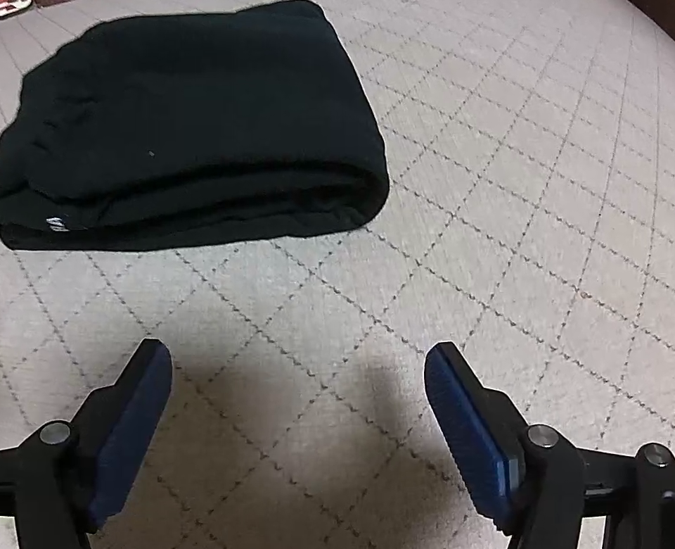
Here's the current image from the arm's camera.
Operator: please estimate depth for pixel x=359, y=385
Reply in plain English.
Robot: Looks like 158 mm.
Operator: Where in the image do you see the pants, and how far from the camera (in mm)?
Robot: x=191, y=119, 166 mm
